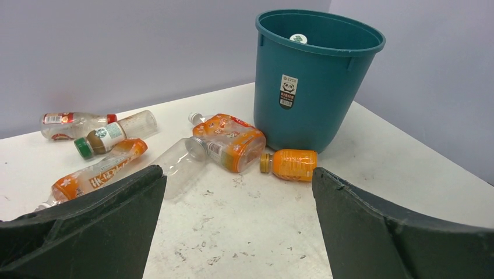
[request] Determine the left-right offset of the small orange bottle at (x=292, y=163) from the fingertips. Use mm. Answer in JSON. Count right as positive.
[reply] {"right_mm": 98}
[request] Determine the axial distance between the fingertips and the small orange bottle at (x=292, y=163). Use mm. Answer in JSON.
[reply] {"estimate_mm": 210}
